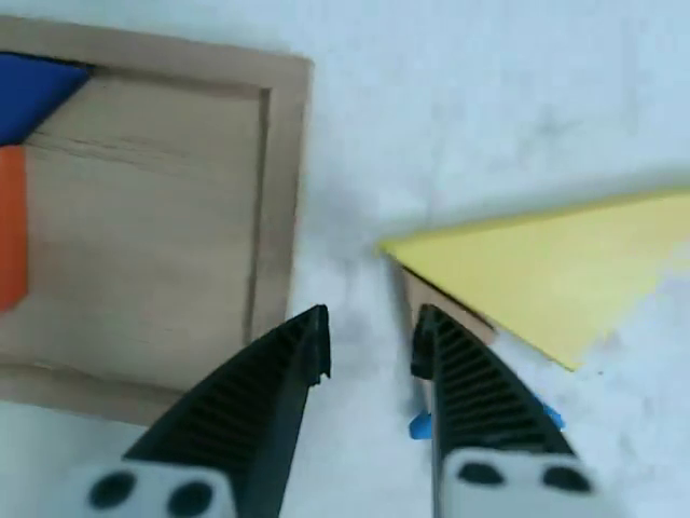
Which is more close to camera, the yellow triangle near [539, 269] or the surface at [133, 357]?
The yellow triangle near [539, 269] is nearer.
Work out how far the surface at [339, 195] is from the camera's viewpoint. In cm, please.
About 15.9 cm.
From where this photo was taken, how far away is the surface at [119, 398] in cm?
It's about 18.2 cm away.
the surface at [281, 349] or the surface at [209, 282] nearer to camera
The surface at [281, 349], it seems.
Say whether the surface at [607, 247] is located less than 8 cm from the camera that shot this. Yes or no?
no
